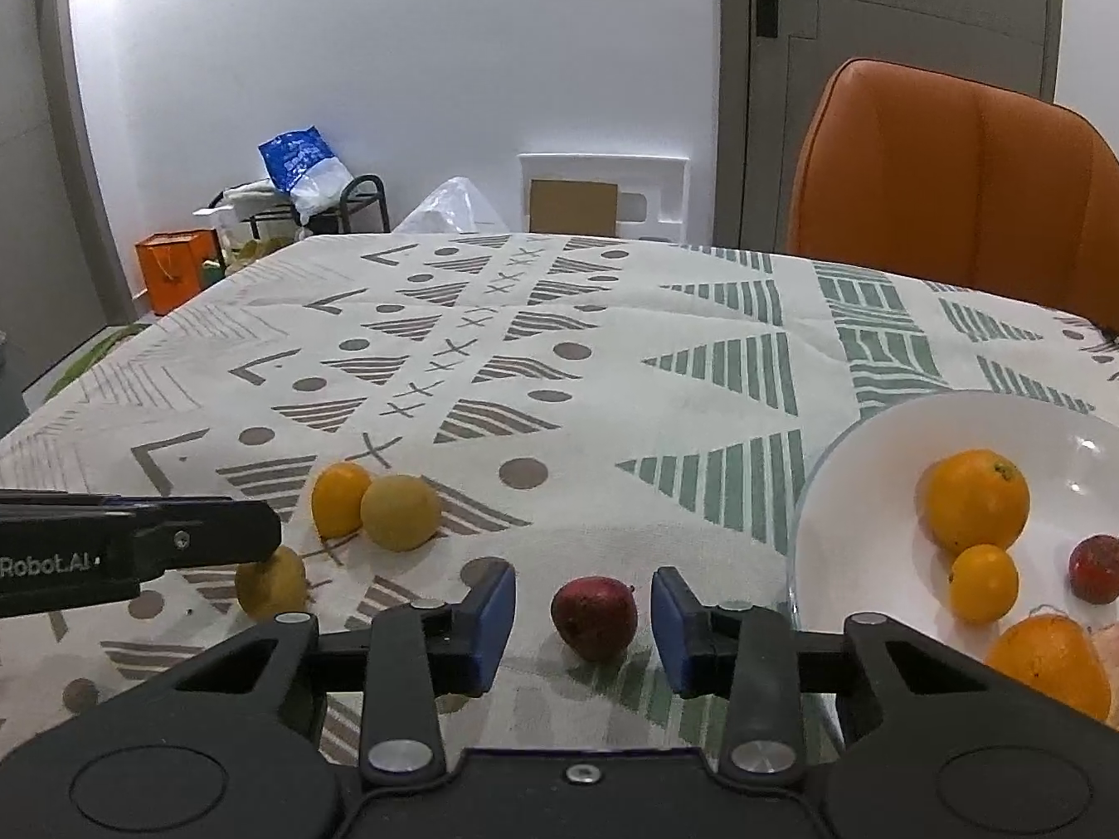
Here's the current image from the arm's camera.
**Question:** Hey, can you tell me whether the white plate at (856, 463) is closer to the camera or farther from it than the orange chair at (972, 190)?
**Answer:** closer

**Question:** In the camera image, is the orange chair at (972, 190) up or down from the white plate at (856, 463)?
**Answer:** up

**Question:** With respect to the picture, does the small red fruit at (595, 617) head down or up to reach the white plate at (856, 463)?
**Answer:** up

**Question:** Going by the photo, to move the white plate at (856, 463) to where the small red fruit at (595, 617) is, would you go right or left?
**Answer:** left

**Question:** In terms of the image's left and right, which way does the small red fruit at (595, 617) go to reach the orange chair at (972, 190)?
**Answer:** right

